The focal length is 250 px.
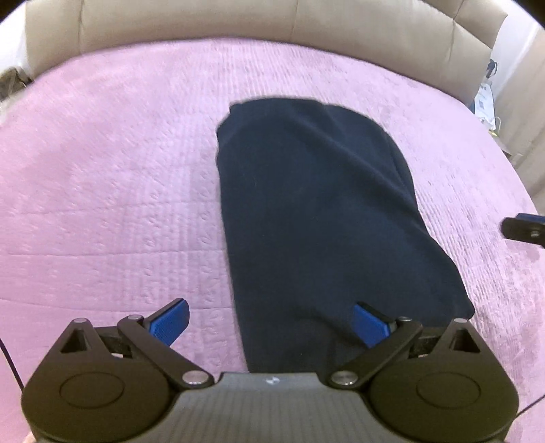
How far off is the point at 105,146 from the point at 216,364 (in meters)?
0.329

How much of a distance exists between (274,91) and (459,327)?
499mm

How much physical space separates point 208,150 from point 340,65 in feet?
1.743

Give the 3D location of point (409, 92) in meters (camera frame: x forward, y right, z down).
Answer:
(0.605, 0.414, -0.449)

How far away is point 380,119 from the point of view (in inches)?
18.33

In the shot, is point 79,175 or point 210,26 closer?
point 79,175

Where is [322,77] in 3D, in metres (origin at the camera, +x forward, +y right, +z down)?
(0.514, 0.116, -0.386)

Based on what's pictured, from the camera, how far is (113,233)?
23.5 cm

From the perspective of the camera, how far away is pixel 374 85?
0.560 meters

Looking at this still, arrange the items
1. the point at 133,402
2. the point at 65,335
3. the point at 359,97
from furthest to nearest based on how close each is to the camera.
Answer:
the point at 359,97, the point at 65,335, the point at 133,402

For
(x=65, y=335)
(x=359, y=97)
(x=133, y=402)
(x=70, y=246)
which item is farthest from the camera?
(x=359, y=97)

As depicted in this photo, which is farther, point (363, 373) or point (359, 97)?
point (359, 97)

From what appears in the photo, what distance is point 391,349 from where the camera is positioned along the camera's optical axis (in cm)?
7.0

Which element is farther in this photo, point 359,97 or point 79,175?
point 359,97

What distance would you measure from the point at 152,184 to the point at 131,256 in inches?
3.87

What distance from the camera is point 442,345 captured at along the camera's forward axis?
0.065 metres

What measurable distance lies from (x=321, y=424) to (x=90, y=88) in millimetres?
651

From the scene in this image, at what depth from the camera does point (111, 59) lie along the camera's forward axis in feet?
1.497

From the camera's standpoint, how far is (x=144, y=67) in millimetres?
434

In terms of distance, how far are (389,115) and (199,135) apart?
418 millimetres

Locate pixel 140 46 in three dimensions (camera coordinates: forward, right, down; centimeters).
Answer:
(50.2, -39.1, -56.2)

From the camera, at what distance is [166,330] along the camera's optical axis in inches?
4.01

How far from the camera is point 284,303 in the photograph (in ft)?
0.694
